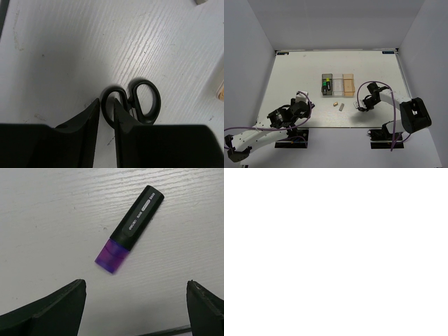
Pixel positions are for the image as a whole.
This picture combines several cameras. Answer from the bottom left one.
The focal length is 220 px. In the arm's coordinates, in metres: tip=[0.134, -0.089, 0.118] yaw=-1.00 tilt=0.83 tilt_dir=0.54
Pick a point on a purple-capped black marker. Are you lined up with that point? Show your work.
Purple-capped black marker: pixel (130, 230)
Going straight down, the gripper lands at: (136, 269)
Error right in the image ≈ -0.006 m
Error up in the image ≈ 0.044 m
Image right, in the arm's axes = (cos(yaw), sin(yaw)) = (cos(-1.00), sin(-1.00)) = (0.540, -0.841)
Image up, in the arm's axes = (-sin(yaw), cos(yaw)) = (0.841, 0.540)
Move = error right · image right + error up · image up = -0.006 · (0.540, -0.841) + 0.044 · (0.841, 0.540) = (0.034, 0.029) m
New position = tip + move = (0.134, -0.089) + (0.034, 0.029) = (0.168, -0.060) m
Distance to move = √(0.034² + 0.029²) = 0.045 m
Lined up (within 0.02 m)? 0.045 ≥ 0.02, so no
